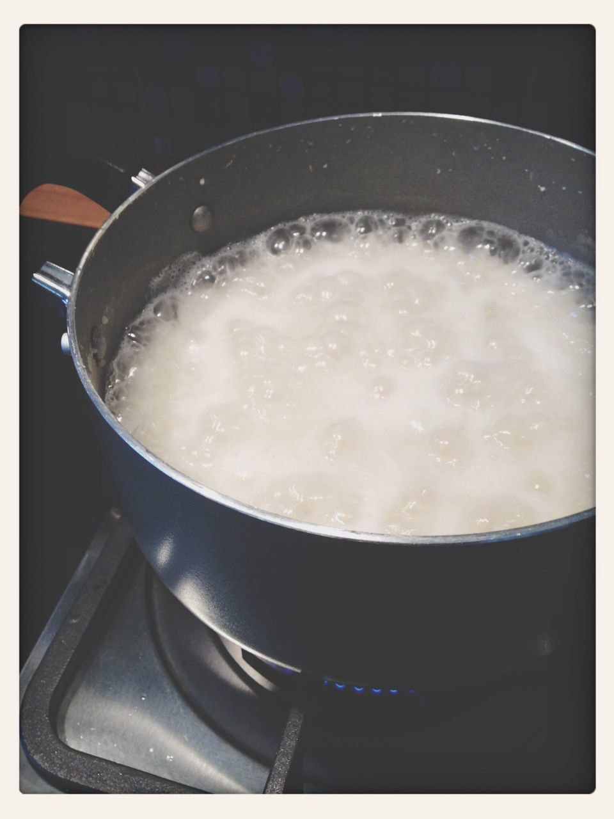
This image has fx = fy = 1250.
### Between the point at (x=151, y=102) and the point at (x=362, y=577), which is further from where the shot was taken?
My answer is the point at (x=151, y=102).

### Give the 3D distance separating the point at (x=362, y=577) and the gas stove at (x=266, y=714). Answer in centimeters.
approx 14.5 cm

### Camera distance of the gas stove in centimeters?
Looks like 55.0 cm.

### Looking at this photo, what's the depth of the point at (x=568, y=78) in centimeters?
Estimated at 57.6 cm.

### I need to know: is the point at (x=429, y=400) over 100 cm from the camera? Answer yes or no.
no

